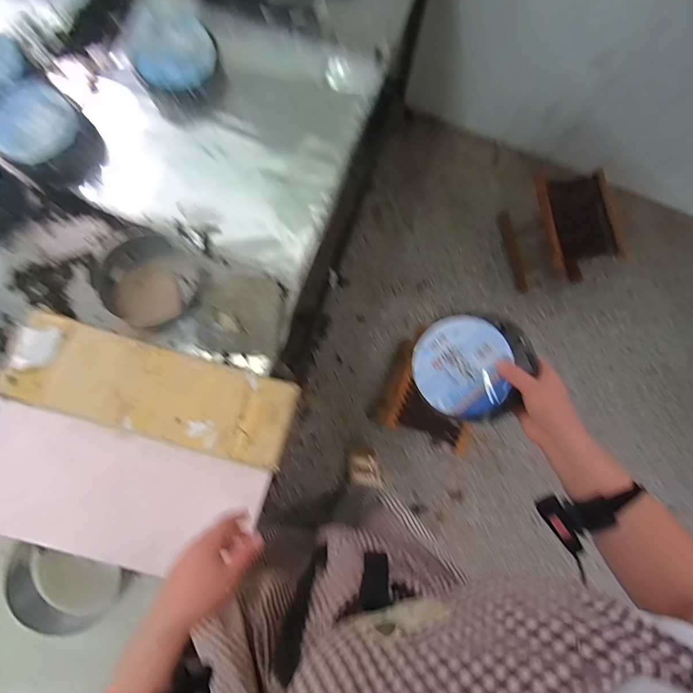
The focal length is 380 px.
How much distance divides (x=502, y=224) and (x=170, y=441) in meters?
1.49

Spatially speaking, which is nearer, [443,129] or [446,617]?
[446,617]

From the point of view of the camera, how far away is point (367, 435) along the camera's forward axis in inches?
54.58

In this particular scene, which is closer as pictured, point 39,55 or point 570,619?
point 570,619

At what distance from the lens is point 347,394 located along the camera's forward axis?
141.5cm

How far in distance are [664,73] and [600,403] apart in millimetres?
1112

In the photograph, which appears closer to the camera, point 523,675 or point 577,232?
point 523,675

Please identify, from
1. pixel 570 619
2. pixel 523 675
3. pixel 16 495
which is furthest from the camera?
pixel 16 495

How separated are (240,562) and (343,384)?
3.314 feet

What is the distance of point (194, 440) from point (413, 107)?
59.05 inches

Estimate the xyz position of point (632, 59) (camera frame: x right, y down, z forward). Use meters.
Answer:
(0.870, -0.873, 1.164)

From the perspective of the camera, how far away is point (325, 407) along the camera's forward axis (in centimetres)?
140.3

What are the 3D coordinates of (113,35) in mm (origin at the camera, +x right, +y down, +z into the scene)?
(-497, -664, 830)

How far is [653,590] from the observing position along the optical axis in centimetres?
39.5

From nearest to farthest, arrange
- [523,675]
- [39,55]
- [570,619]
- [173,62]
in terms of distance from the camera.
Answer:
1. [523,675]
2. [570,619]
3. [173,62]
4. [39,55]

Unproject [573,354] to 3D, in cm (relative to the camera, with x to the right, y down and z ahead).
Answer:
(92.2, 3.5, 153.1)

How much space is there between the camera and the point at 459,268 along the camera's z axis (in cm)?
156.5

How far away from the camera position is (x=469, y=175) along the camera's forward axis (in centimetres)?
159.9

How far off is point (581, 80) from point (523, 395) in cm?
141.7

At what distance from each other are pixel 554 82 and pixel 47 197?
1633 mm

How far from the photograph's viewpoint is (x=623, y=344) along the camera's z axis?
1555 millimetres

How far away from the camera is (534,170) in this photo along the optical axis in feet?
5.15

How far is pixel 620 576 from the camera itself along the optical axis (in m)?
0.42
